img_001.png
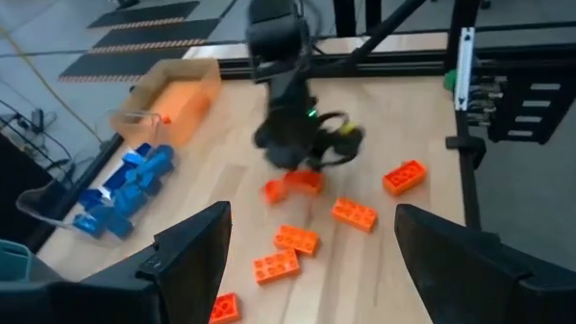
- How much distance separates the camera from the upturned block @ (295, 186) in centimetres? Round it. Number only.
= 54
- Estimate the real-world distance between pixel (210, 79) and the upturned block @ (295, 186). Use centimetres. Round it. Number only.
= 39
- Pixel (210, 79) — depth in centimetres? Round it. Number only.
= 77
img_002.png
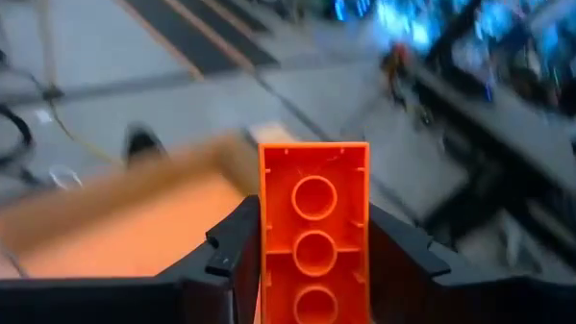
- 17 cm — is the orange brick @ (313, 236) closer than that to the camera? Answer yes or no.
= yes
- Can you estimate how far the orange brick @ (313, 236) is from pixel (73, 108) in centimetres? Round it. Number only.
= 170
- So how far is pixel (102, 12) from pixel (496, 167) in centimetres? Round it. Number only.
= 245
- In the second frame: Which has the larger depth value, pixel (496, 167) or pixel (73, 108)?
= pixel (73, 108)
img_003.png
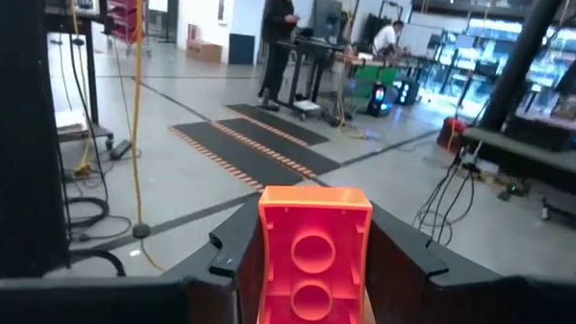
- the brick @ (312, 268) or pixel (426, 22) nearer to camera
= brick @ (312, 268)
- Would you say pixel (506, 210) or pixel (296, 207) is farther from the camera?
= pixel (506, 210)
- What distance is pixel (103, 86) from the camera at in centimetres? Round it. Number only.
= 363
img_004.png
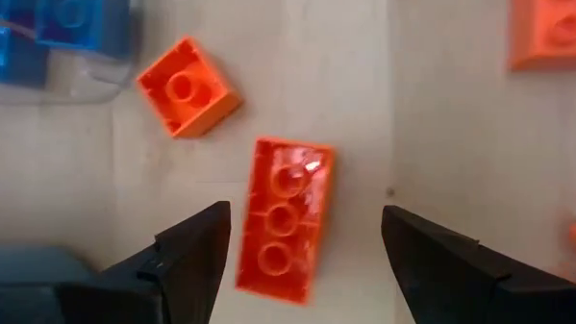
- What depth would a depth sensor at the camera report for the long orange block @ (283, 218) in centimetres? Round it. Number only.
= 13
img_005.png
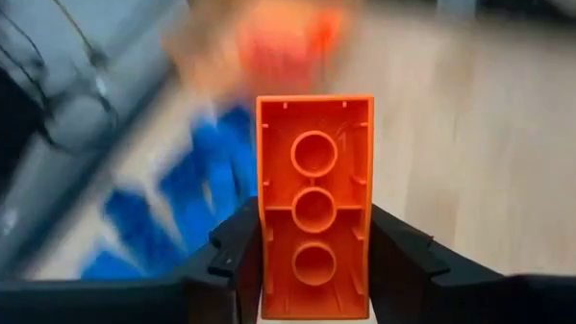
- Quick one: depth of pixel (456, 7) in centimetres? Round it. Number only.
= 43
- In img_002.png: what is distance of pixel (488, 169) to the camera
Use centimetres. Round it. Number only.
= 72
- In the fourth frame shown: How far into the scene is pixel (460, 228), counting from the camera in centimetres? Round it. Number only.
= 13
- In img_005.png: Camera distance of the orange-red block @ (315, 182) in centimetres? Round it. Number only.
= 9
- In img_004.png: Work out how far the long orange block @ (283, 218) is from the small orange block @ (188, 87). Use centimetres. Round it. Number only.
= 7
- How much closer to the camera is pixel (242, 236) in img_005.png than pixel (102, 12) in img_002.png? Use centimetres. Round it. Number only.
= 202
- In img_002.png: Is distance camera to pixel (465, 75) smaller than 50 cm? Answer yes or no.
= no
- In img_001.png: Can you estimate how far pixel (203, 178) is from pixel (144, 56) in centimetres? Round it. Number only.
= 270
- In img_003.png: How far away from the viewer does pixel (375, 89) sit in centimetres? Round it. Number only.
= 457
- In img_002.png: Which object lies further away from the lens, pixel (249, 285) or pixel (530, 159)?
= pixel (530, 159)
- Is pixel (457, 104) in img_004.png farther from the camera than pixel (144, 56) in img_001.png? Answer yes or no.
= no
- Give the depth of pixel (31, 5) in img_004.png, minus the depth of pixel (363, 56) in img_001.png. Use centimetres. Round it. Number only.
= -55
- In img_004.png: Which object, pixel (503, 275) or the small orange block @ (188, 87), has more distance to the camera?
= small orange block @ (188, 87)
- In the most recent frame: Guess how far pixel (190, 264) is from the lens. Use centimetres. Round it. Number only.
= 6
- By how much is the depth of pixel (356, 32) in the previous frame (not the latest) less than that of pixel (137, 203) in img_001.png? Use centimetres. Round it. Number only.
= 45
